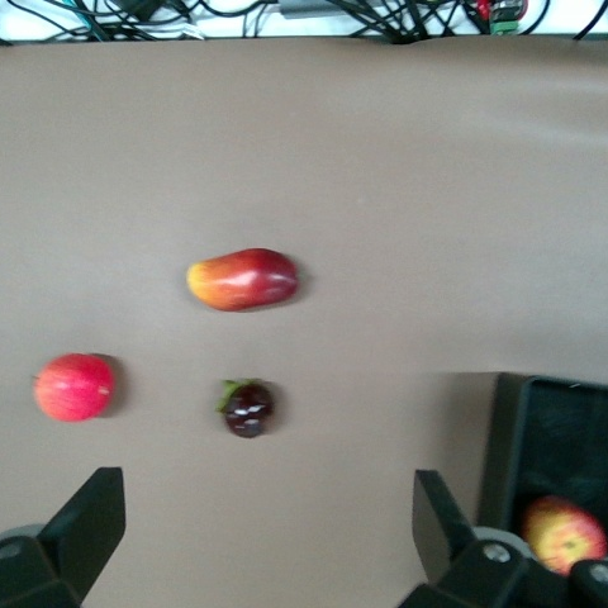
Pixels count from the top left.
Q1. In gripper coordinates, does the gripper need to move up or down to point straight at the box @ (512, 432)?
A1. It's down in the gripper's frame.

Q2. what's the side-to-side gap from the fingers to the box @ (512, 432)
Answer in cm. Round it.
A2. Something like 21cm right.

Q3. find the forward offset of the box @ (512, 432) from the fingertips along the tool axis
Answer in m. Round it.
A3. Roughly 0.30m.

